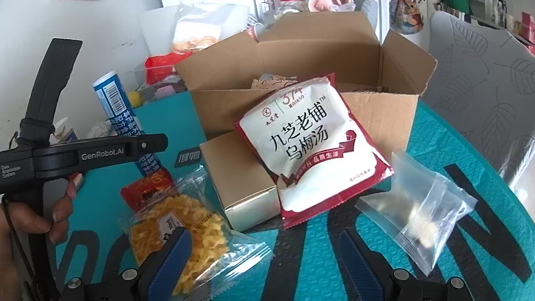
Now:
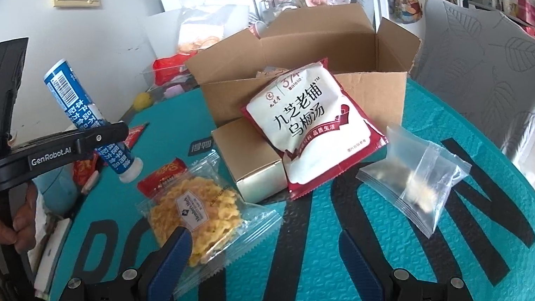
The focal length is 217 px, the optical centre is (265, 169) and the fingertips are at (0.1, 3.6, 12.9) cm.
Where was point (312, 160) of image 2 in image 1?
[310, 187]
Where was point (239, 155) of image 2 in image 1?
[229, 175]
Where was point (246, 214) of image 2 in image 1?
[232, 244]
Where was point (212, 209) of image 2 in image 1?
[196, 236]
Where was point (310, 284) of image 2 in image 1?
out of view
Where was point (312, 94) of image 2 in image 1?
[316, 115]
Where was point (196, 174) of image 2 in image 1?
[182, 192]
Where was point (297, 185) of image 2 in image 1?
[291, 213]
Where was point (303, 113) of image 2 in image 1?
[303, 135]
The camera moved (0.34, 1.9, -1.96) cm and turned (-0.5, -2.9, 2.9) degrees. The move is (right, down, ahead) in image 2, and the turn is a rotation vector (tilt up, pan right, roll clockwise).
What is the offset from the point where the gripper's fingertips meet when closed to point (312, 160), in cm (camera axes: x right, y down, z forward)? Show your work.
In image 1: (310, 187)
Lens distortion: small
With the camera's turn undone = (310, 187) rotated by (0.5, 2.9, -2.9) degrees = (322, 183)
Disparity in y = 183 − 160 = 23 px
Pixels from centre = 183 − 169 = 14 px
Depth = (focal length × move down − pixels from centre × move ahead) / disparity = (217 × 1.9 − 14 × (-1.96)) / 23 = (412.3 − (-27.44)) / 23 = 439.74 / 23 = 19.1 cm
Right of the camera = (x − centre x) × depth / focal length = (312 − 265) × 19.1 / 217 = 4.1 cm
Down from the camera = (y − centre y) × depth / focal length = (160 − 169) × 19.1 / 217 = -0.8 cm
Offset = (right, down, depth) − fingertips = (4.1, -0.8, 19.1) − (0.1, 3.6, 12.9) = (4.0, -4.4, 6.2) cm
If I closed now, would that point be between the fingertips? no
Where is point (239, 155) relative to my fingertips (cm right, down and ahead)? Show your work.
In image 1: (229, 175)
Lens distortion: small
With the camera's turn undone = (229, 175) rotated by (0.5, 2.9, -2.9) degrees = (241, 175)
Disparity in y = 175 − 155 = 20 px
Pixels from centre = 175 − 169 = 6 px
Depth = (focal length × move down − pixels from centre × move ahead) / disparity = (217 × 1.9 − 6 × (-1.96)) / 20 = (412.3 − (-11.76)) / 20 = 424.06 / 20 = 21.2 cm
Right of the camera = (x − centre x) × depth / focal length = (239 − 265) × 21.2 / 217 = -2.5 cm
Down from the camera = (y − centre y) × depth / focal length = (155 − 169) × 21.2 / 217 = -1.4 cm
Offset = (right, down, depth) − fingertips = (-2.5, -1.4, 21.2) − (0.1, 3.6, 12.9) = (-2.6, -5.0, 8.3) cm
If I closed now, would that point be between the fingertips? no
